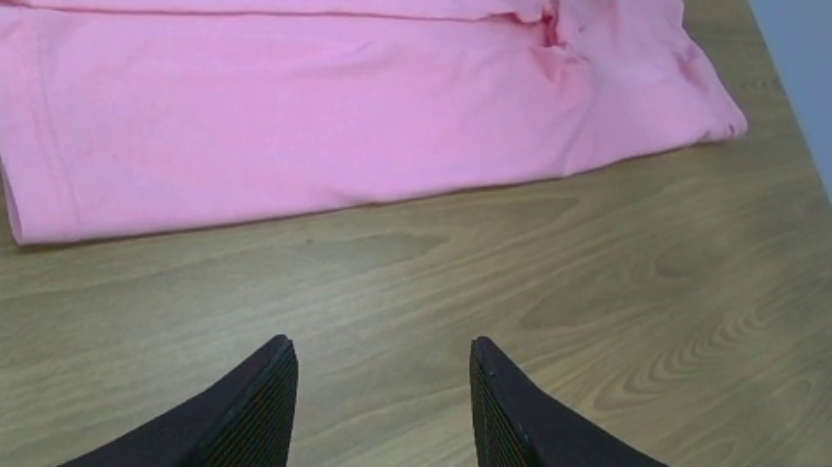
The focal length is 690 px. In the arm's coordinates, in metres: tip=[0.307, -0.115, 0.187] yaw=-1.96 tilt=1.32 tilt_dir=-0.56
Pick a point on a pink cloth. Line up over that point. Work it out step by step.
Pink cloth: at (225, 33)
Going straight down, the gripper lands at: (160, 436)
Offset right in the picture ≈ 0.006 m
Offset up in the picture ≈ 0.208 m
Picture right, in the arm's axes = (cos(yaw), sin(yaw)) = (cos(-1.96), sin(-1.96)) = (-0.379, -0.925)
Picture up, in the arm's axes = (-sin(yaw), cos(yaw)) = (0.925, -0.379)
Move = offset right * picture right + offset up * picture up = 0.006 * (-0.379, -0.925) + 0.208 * (0.925, -0.379) = (0.190, -0.084) m
New position = tip + move = (0.307, -0.115) + (0.190, -0.084) = (0.497, -0.199) m
Distance to move = sqrt(0.190^2 + (-0.084)^2) = 0.208 m
Lined up before the move (within 0.02 m)? 0.208 >= 0.02, so no
